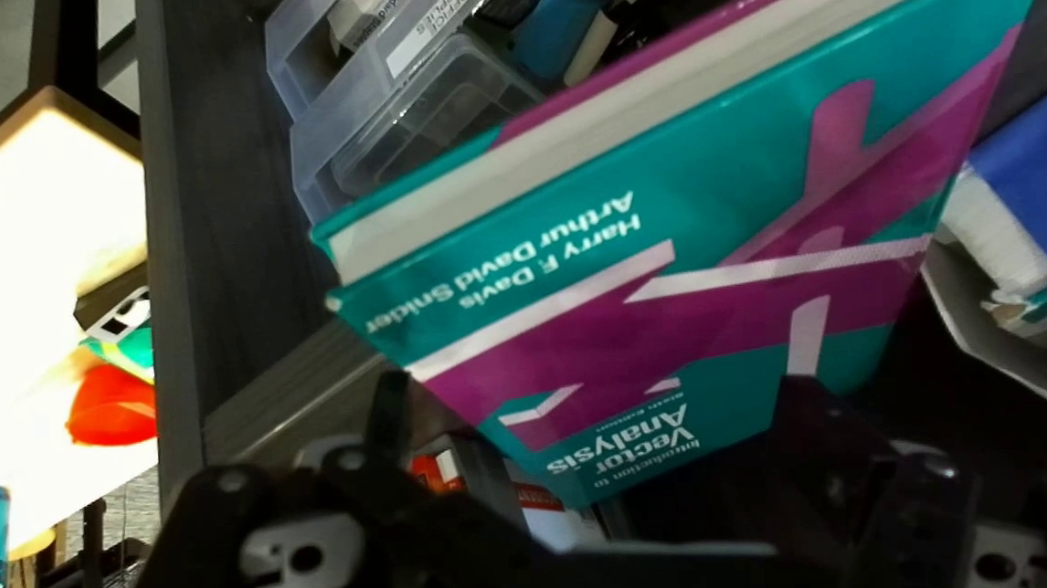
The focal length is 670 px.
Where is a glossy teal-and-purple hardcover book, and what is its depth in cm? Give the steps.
Pixel: (665, 228)
Opposite edges: (427, 387), (995, 87)
Size in the image = sqrt((995 - 427)^2 + (387 - 87)^2) = 642 px
Real size ≈ 15.4 cm
Depth = focal length * real size / size in the image = 670 * 15.4 / 642 = 16.1 cm
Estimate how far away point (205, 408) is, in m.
0.253
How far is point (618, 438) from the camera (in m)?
0.272
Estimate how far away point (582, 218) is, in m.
0.146
